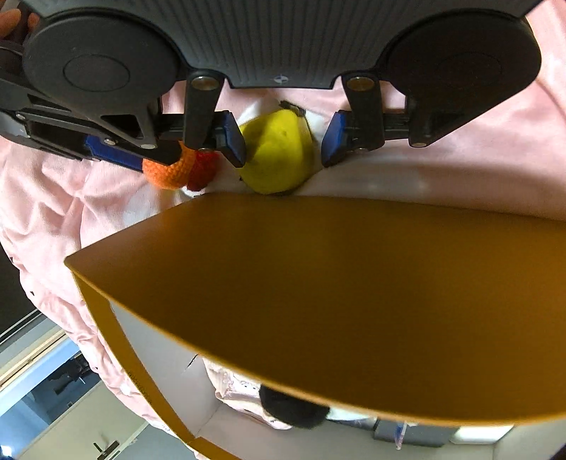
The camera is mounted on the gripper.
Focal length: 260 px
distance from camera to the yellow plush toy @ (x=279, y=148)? roughly 13.8 cm
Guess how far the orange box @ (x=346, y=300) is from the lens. roughly 6.4 cm
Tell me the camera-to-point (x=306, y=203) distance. roughly 14.1 cm
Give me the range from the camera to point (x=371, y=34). roughly 4.3 cm
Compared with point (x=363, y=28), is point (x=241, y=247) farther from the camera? yes
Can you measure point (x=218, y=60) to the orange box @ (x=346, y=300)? roughly 6.6 cm
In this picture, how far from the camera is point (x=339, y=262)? roughly 8.2 cm
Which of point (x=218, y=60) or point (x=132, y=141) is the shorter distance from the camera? point (x=218, y=60)
